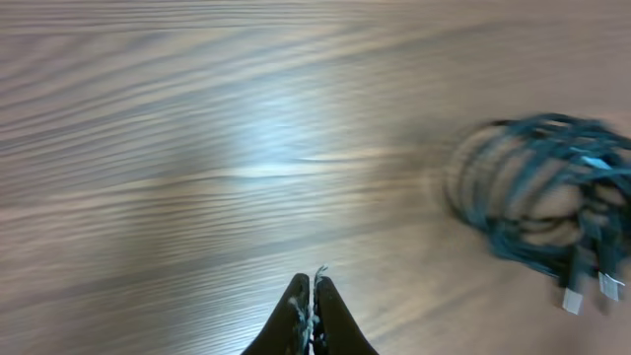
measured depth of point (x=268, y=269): 292 mm
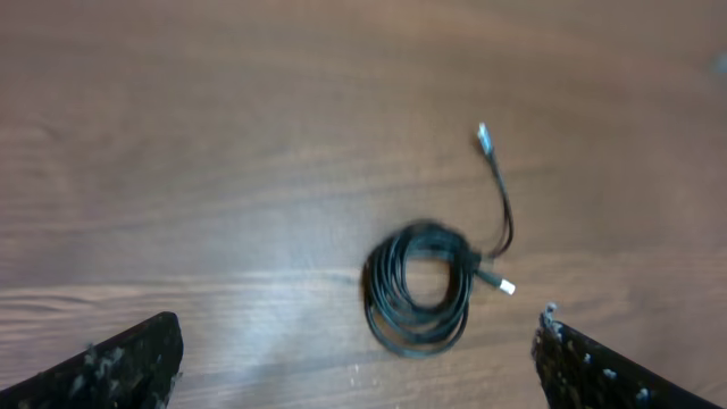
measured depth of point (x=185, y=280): 285 mm
